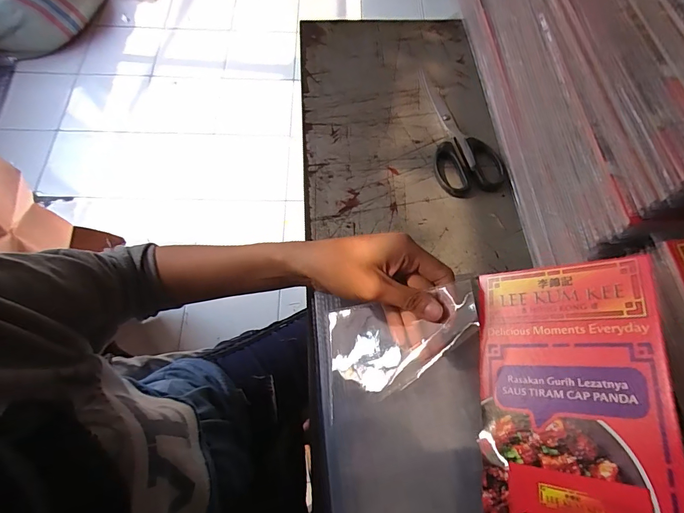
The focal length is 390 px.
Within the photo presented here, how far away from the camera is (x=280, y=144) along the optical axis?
4.955ft

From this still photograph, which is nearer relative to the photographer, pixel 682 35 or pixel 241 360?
pixel 682 35

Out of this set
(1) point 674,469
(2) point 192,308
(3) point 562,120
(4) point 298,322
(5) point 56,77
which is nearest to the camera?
(1) point 674,469

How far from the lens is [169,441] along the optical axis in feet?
0.931

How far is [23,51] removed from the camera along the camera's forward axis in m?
1.476

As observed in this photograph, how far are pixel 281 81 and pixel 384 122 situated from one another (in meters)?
1.351

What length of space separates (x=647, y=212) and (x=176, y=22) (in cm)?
228.2

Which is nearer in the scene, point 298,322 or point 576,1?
point 576,1

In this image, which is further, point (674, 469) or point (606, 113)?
point (606, 113)

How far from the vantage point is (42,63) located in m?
1.524

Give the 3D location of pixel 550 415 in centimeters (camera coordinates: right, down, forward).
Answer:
(12.8, 9.7, 23.8)

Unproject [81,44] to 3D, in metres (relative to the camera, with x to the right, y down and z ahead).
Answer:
(-1.041, -0.847, 1.545)

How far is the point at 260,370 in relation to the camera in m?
0.551

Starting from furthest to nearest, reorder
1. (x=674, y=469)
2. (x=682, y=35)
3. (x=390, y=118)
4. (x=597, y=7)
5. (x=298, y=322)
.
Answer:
(x=298, y=322) → (x=390, y=118) → (x=597, y=7) → (x=682, y=35) → (x=674, y=469)

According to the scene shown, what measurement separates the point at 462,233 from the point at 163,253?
0.985 feet

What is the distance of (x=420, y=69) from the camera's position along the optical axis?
50.4 centimetres

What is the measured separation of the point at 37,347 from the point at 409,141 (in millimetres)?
394

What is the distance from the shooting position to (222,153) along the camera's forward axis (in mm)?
1566

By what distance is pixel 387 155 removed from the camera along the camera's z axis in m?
0.447

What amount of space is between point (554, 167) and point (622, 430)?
0.235 m

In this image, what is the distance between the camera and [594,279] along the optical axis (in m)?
0.243

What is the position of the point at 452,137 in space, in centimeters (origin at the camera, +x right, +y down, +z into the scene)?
(12.9, -13.9, 45.4)

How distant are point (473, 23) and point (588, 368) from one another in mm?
475
